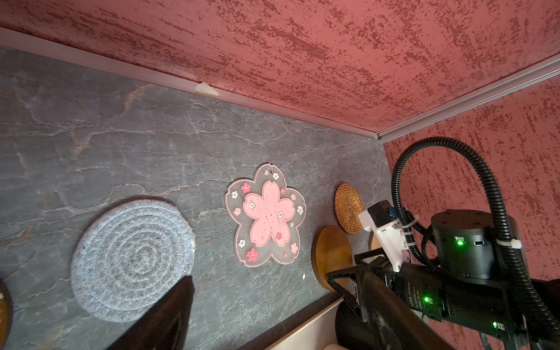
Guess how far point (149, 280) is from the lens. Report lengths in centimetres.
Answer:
Approximately 20.2 centimetres
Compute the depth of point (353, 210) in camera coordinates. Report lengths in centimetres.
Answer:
Approximately 45.4 centimetres
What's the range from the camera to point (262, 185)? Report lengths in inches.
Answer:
Approximately 12.6 inches
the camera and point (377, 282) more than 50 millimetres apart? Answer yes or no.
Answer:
Yes
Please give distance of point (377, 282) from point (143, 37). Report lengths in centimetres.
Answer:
Approximately 31.6 centimetres
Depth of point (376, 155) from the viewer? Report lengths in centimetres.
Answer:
Approximately 61.6 centimetres
